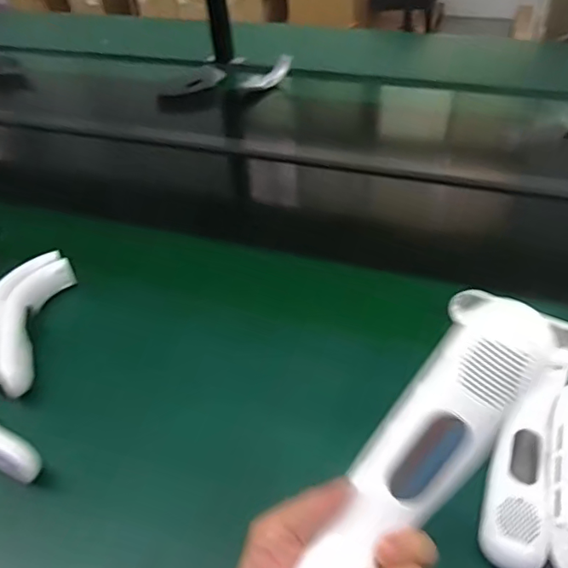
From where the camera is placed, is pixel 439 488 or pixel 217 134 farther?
pixel 217 134

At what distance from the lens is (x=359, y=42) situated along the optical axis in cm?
192.1

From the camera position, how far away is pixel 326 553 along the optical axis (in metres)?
0.284

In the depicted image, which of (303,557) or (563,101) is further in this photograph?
(563,101)

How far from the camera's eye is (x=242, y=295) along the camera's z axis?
33.96 inches

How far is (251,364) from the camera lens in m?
0.790

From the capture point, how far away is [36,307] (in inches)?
26.06

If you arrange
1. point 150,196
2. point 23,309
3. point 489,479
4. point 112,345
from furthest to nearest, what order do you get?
point 150,196, point 112,345, point 23,309, point 489,479

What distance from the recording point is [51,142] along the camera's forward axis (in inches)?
56.13

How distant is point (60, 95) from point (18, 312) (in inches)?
49.99

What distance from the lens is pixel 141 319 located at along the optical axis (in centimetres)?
76.6

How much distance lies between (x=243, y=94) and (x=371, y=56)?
0.865 m

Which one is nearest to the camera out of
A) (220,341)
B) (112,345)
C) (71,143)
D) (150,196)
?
(112,345)

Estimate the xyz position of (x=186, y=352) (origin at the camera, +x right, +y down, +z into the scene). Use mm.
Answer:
(-140, 100, 766)

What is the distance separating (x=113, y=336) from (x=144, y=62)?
1293 mm

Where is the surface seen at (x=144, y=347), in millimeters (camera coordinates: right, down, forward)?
(-194, 88, 738)

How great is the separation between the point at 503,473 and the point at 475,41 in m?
1.712

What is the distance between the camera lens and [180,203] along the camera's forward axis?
69.24 inches

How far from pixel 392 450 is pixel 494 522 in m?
0.193

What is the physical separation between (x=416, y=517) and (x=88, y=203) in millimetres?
1540

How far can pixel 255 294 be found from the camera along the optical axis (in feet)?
2.841

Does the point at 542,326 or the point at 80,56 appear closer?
the point at 542,326

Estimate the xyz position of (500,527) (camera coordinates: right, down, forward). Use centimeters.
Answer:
(17.6, 19.7, 41.5)
